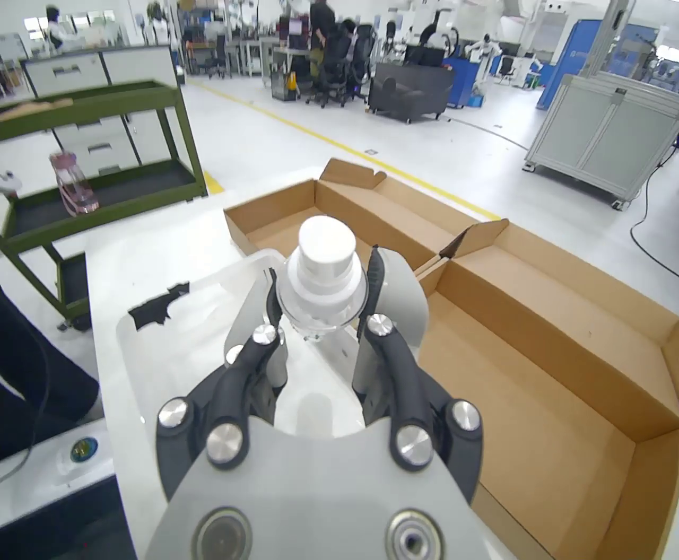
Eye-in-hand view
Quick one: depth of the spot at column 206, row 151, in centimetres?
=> approx. 233.6 centimetres
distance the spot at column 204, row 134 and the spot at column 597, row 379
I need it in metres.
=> approx. 3.347 metres
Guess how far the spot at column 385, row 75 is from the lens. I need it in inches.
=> approx. 121.1 inches
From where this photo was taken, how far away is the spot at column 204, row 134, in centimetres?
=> approx. 266.9 centimetres
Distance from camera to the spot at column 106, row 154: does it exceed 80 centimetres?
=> yes
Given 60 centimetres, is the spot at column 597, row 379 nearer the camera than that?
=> yes
